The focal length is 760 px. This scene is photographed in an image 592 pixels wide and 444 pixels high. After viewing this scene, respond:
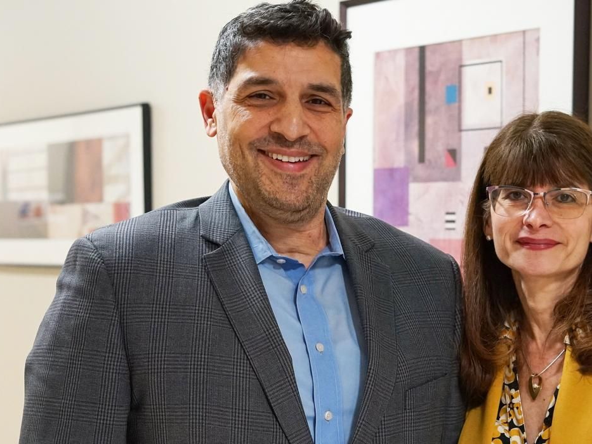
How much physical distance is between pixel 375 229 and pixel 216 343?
1.66ft

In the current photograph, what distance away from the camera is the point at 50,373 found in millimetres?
1277

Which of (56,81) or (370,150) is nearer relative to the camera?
(370,150)

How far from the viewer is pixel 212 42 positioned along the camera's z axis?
98.5 inches

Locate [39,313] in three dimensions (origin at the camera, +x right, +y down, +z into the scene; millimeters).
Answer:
(-1016, 363, 3000)

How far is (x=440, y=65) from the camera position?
205 centimetres

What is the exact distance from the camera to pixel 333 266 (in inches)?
60.7

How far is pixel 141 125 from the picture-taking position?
104 inches

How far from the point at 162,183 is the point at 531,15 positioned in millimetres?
1339

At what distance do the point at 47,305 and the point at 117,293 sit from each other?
174 centimetres

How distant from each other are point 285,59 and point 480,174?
1.50ft

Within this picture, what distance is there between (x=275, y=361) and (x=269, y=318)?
0.26 ft

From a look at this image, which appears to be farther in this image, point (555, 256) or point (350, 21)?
point (350, 21)

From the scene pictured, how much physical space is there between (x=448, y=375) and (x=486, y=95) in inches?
31.0

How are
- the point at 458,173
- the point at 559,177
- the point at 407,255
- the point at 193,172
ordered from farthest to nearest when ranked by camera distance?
1. the point at 193,172
2. the point at 458,173
3. the point at 407,255
4. the point at 559,177

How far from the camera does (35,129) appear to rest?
9.75 ft

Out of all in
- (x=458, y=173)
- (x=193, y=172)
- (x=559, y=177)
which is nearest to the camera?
(x=559, y=177)

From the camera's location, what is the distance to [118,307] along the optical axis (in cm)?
132

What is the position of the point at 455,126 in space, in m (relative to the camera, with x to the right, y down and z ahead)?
(0.42, -0.25, 2.03)

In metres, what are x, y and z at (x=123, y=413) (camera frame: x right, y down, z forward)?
(-0.30, 0.33, 1.31)

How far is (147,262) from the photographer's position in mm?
1370

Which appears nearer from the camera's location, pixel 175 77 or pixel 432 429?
pixel 432 429

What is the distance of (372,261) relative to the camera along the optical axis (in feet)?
5.11
